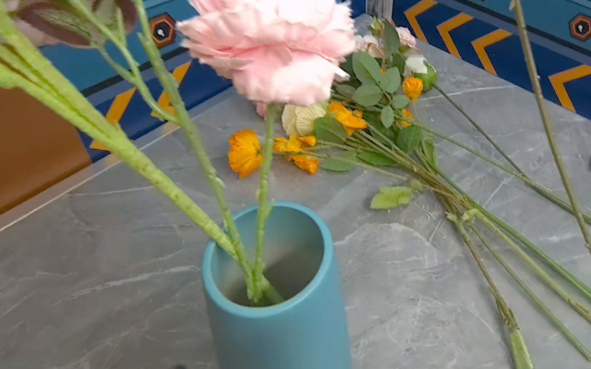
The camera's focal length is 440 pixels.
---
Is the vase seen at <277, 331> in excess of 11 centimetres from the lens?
yep
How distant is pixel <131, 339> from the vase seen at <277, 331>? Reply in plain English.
The distance is about 27.3 centimetres.
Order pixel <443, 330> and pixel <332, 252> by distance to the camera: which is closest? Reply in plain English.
Pixel <332, 252>.
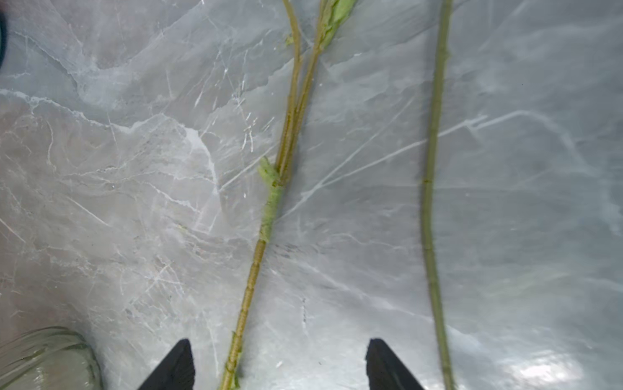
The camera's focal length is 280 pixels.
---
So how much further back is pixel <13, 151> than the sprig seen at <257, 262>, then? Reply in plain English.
9.2 centimetres behind.
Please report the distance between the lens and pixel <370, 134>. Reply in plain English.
Estimated at 16.0 centimetres.
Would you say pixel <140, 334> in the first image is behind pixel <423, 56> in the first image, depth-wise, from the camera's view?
nope
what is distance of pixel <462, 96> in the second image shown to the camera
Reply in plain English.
Approximately 14.8 centimetres.
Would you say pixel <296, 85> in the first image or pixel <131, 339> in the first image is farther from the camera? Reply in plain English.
I think pixel <131, 339> in the first image.
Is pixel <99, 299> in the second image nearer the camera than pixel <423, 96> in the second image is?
nope
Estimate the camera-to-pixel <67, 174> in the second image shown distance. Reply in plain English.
Maybe 23.8 centimetres.
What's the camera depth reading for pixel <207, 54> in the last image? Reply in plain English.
19.4 centimetres, roughly.
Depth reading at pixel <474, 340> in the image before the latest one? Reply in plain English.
The depth is 43.7 centimetres.
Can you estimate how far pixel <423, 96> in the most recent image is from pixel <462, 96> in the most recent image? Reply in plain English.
approx 1.8 centimetres
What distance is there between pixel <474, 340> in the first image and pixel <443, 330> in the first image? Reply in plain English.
The distance is about 3.3 centimetres.
